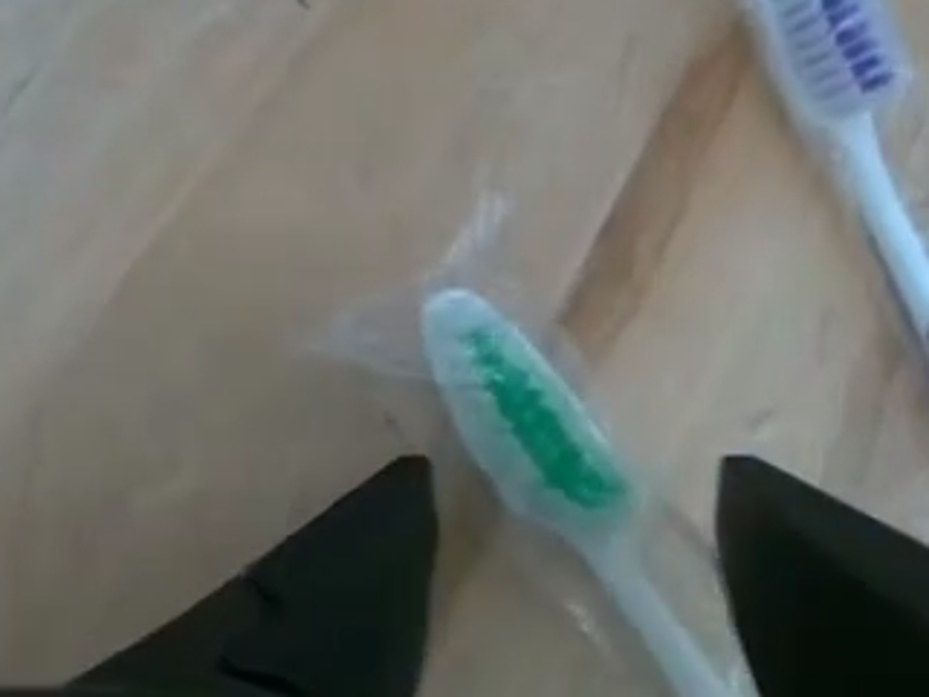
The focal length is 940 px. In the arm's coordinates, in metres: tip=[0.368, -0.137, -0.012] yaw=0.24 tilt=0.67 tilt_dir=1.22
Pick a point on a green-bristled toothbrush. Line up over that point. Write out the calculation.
Green-bristled toothbrush: pixel (560, 475)
Where the gripper would land: (566, 487)
Gap right in the picture: about -0.009 m
Gap up in the picture: about 0.001 m
Picture right, in the arm's axes = (cos(yaw), sin(yaw)) = (cos(0.24), sin(0.24)) = (0.971, 0.238)
Picture up, in the arm's axes = (-sin(yaw), cos(yaw)) = (-0.238, 0.971)
Move = gap right * picture right + gap up * picture up = -0.009 * (0.971, 0.238) + 0.001 * (-0.238, 0.971) = (-0.009, -0.001) m
New position = tip + move = (0.368, -0.137) + (-0.009, -0.001) = (0.359, -0.138) m
Length of the move = sqrt((-0.009)^2 + (-0.001)^2) = 0.009 m
Already lined up (within 0.02 m)? 0.009 < 0.02, so yes
